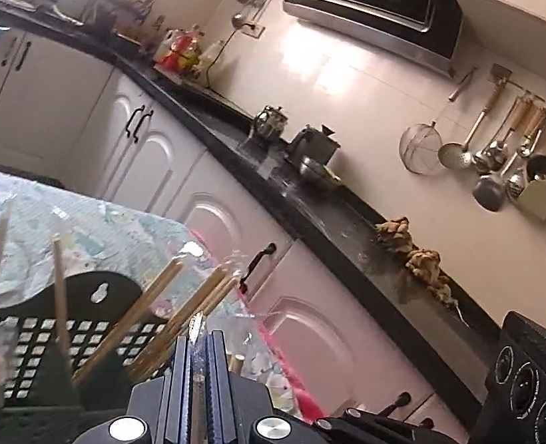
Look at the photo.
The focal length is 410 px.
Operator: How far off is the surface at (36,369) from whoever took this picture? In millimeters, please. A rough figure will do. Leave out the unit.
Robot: 257
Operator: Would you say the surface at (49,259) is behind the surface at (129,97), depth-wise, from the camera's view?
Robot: No
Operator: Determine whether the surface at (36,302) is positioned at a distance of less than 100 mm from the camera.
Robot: No
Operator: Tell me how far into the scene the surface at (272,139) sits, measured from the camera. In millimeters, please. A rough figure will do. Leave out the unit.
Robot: 1378
